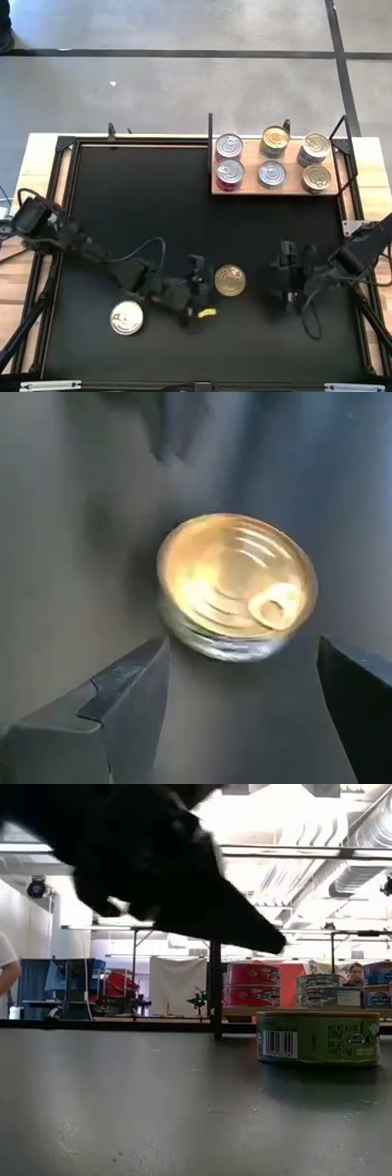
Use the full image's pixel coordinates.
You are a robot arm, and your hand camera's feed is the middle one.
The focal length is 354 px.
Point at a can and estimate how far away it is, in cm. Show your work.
Position in the image: (235, 587)
Edges: (159, 588), (317, 588)
Size in the image = 317 - 159 = 158 px
Actual size ≈ 8.8 cm
Distance from the camera = focal length * actual size / size in the image = 354 * 8.8 / 158 = 19.7 cm
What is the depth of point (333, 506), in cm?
29.8
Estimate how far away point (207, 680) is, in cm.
19.2
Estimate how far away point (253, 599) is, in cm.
18.9
